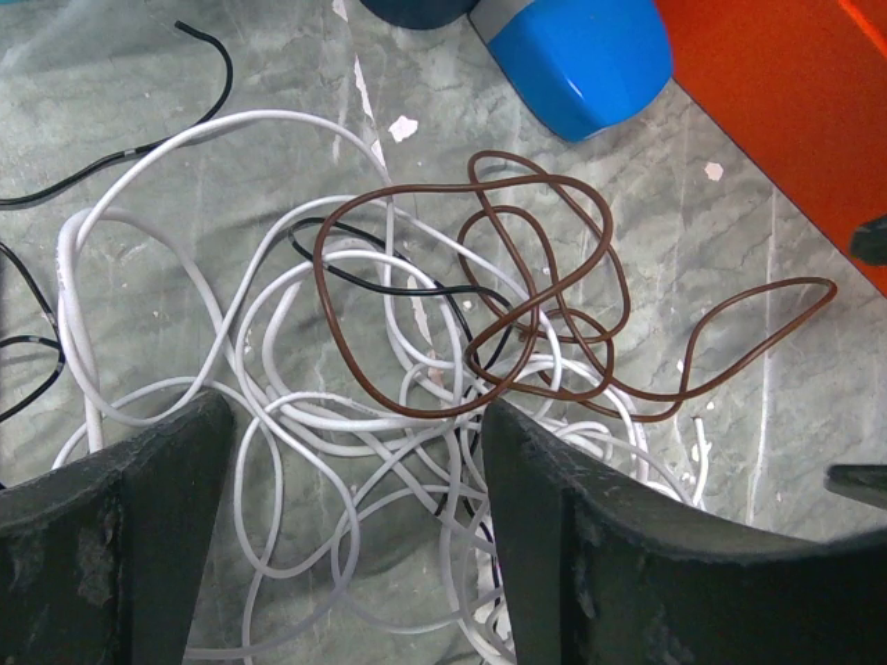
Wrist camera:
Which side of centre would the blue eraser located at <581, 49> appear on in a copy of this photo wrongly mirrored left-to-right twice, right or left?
right
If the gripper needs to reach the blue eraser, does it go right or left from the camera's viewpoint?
right
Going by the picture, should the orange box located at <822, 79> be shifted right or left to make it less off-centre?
left
